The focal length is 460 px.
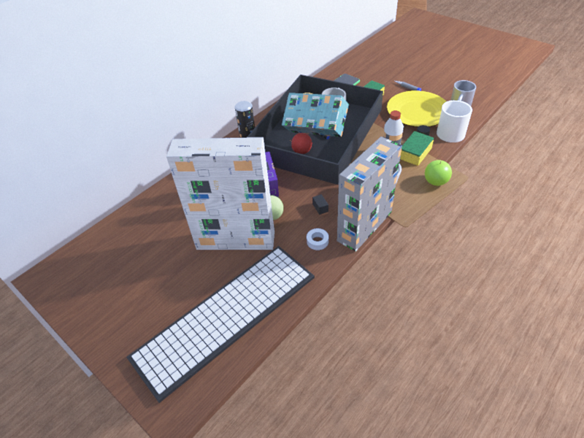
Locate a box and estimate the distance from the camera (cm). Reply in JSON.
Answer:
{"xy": [224, 192], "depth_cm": 102.7}

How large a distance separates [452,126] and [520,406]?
3.164 feet

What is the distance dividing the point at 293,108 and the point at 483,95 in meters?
0.70

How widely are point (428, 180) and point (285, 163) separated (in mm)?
412

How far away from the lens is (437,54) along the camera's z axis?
5.884 feet

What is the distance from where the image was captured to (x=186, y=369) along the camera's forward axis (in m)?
0.95

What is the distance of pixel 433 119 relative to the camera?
149.8cm

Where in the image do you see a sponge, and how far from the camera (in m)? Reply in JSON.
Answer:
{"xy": [416, 148], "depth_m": 1.348}

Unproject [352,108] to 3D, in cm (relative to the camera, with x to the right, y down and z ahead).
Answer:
(20.6, -37.9, 157.1)

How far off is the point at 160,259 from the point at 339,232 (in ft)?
1.51

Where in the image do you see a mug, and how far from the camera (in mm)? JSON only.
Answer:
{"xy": [452, 123], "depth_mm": 1378}

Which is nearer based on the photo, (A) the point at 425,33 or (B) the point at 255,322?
(B) the point at 255,322

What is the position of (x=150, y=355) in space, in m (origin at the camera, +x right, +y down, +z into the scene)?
(-0.301, 0.289, 0.973)

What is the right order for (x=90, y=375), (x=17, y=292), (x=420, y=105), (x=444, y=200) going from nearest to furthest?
(x=17, y=292), (x=420, y=105), (x=90, y=375), (x=444, y=200)

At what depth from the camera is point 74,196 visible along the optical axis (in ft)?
4.22

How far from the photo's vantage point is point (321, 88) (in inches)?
62.97

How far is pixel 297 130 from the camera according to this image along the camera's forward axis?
138.8 centimetres

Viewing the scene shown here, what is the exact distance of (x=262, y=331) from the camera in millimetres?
1017

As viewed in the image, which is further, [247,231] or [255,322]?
[247,231]

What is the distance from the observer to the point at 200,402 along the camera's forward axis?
0.92 meters
